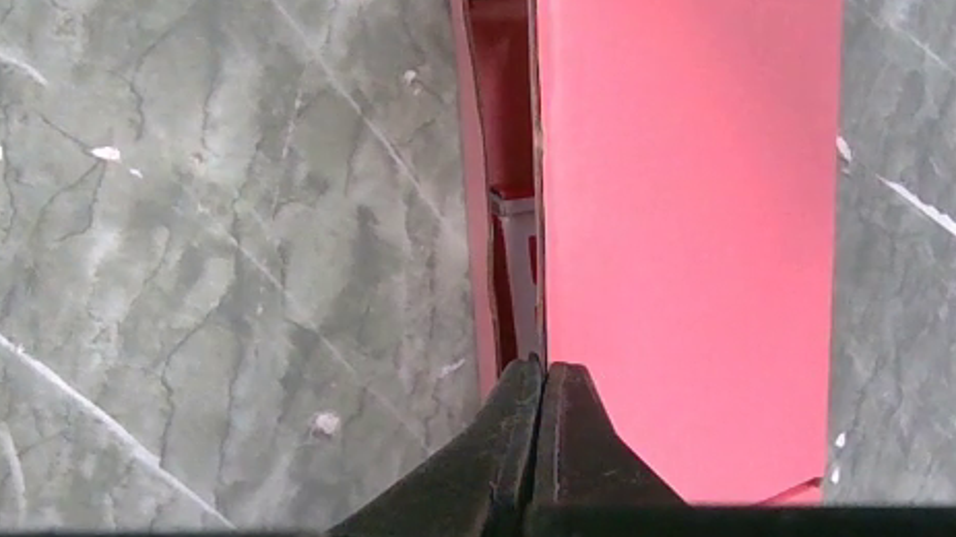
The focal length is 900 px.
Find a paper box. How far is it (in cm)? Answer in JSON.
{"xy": [649, 62], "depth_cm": 16.2}
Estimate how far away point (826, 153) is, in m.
0.190
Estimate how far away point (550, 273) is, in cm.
16.0
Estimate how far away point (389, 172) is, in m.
0.187
